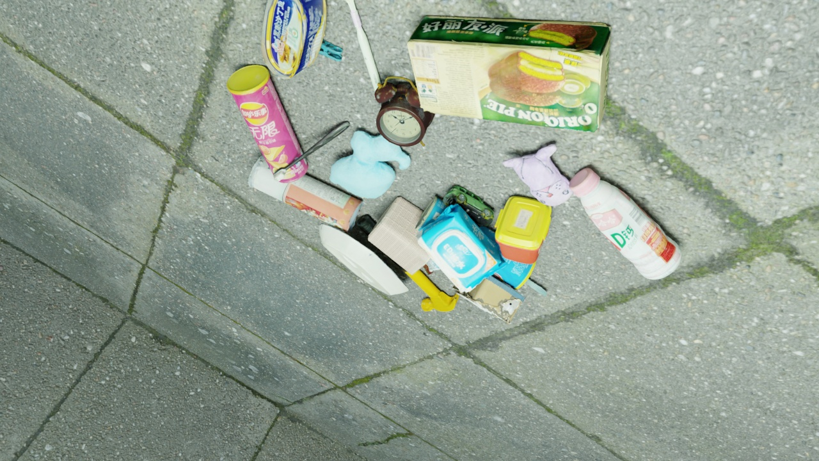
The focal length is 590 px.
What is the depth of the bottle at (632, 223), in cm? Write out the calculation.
Edge pixels: (575, 174), (672, 272)
Actual span across the line of sight ~ 20.1 cm
Span in pixels = sqrt((672 - 575)**2 + (272 - 174)**2) = 138 px
Distance from the camera = focal length * actual span / span in pixels = 590 * 20.1 / 138 = 85.9 cm
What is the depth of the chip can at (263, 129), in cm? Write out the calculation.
Edge pixels: (242, 66), (291, 181)
Actual span across the line of sight ~ 21.6 cm
Span in pixels = sqrt((291 - 242)**2 + (181 - 66)**2) = 125 px
Distance from the camera = focal length * actual span / span in pixels = 590 * 21.6 / 125 = 102.0 cm
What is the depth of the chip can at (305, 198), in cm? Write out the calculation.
Edge pixels: (252, 167), (356, 216)
Actual span across the line of sight ~ 22.4 cm
Span in pixels = sqrt((356 - 252)**2 + (216 - 167)**2) = 115 px
Distance from the camera = focal length * actual span / span in pixels = 590 * 22.4 / 115 = 114.9 cm
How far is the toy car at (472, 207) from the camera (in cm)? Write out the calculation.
Edge pixels: (447, 191), (493, 218)
Actual span across the line of sight ~ 9.1 cm
Span in pixels = sqrt((493 - 447)**2 + (218 - 191)**2) = 53 px
Distance from the camera = focal length * actual span / span in pixels = 590 * 9.1 / 53 = 101.3 cm
